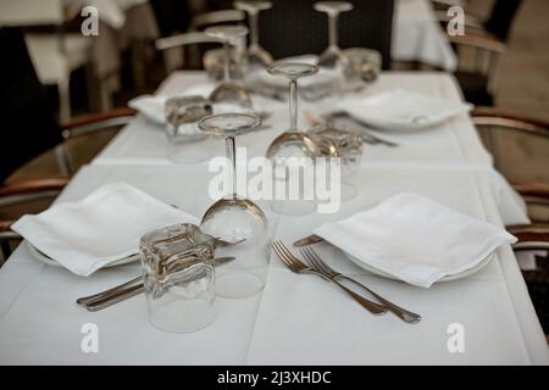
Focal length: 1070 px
The distance of point (x=237, y=307) from the folded white napkin @ (x=414, y=239) is about 0.25 m.
The folded white napkin @ (x=414, y=239) lies at roughly 1.32 m from the camera.
The distance of the drinking glass @ (x=238, y=218) from point (x=439, y=141) is about 0.53 m.
A straight line from the fork @ (x=339, y=276) to the knife @ (x=123, y=291) would be 0.25 m long.
The z-distance from the camera to point (x=237, y=307) is 1.21 m.
The distance from point (x=372, y=177) to the white plate @ (x=443, y=279) is 0.35 m.
Measured from the camera, the white plate @ (x=443, y=279) is 1.22 m away.
